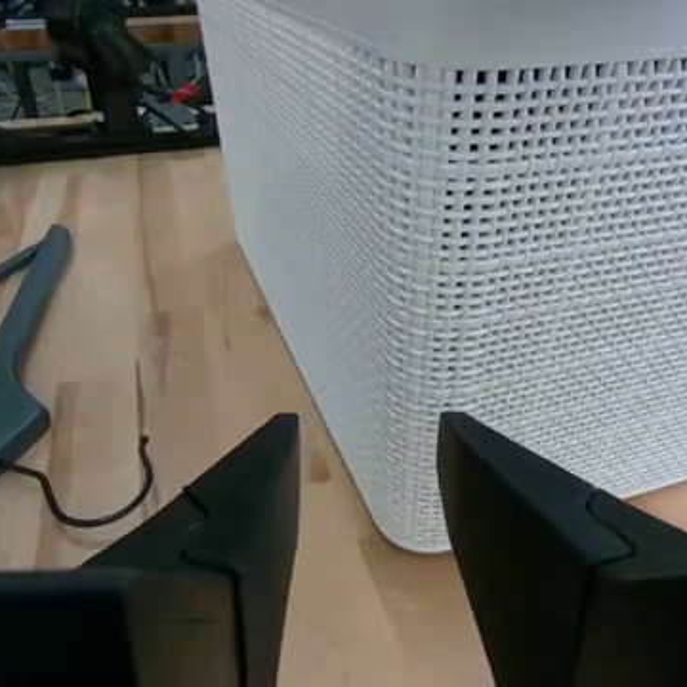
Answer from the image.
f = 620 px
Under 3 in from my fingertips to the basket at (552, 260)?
no
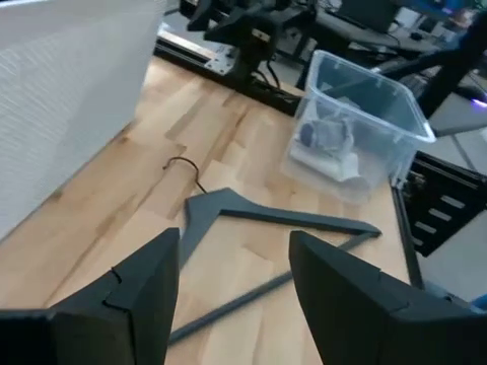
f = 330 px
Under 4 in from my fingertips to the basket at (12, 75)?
no
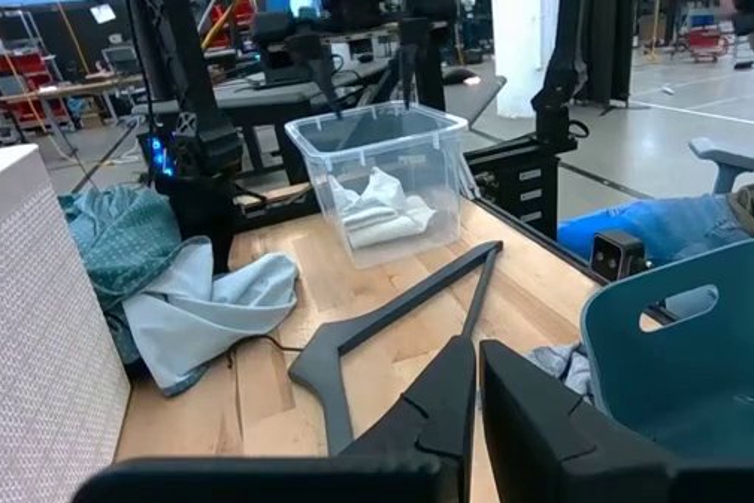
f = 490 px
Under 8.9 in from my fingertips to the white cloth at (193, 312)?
no
